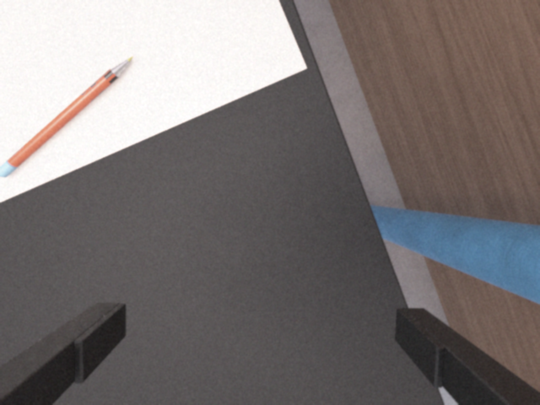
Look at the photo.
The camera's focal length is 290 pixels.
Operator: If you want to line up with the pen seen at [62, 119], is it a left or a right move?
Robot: left
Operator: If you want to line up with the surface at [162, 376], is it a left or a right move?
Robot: left
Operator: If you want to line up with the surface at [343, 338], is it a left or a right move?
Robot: right
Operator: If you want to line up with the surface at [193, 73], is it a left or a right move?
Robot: left
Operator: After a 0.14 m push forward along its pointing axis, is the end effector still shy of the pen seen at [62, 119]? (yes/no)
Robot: no
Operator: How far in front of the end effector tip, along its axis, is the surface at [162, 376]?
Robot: approximately 100 mm
